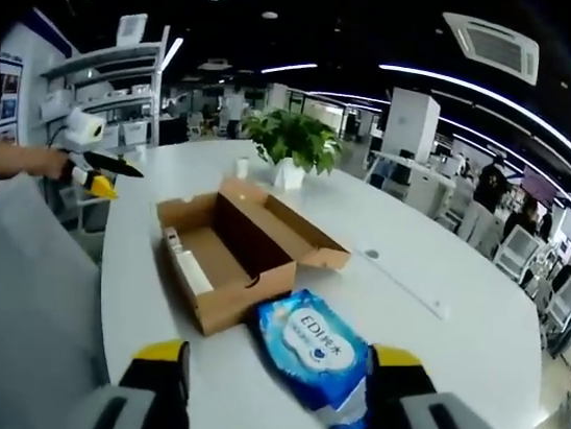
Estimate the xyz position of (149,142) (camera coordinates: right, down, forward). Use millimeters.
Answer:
(-1408, -809, 1913)

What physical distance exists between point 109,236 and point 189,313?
1.098 ft

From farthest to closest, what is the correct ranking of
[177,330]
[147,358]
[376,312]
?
[376,312]
[177,330]
[147,358]

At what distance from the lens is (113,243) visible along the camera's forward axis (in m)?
0.399

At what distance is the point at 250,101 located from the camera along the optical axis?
20.461ft

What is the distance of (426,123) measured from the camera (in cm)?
446.1

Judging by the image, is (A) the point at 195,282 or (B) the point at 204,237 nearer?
(A) the point at 195,282

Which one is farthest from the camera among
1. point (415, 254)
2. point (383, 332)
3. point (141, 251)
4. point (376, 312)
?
point (415, 254)

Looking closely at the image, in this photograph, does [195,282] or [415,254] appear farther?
[415,254]

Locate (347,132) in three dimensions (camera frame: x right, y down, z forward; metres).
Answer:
(1.866, -2.528, 6.159)

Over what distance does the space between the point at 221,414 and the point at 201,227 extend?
0.419 m

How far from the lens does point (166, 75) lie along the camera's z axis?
4.785 m

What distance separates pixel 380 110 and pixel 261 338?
689.9cm

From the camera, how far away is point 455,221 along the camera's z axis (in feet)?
7.868

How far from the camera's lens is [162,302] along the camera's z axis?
29.8 centimetres

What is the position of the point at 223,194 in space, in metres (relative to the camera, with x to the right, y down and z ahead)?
(-0.141, -0.047, 0.488)

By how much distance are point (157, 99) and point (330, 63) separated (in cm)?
444.1

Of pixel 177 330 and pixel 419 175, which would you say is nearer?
pixel 177 330

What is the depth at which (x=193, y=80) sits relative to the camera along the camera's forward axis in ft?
17.311

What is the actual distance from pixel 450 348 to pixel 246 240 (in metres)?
0.466

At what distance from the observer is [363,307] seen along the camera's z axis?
360mm

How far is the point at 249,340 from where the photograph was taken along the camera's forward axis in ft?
0.889

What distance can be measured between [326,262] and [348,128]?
260.52 inches
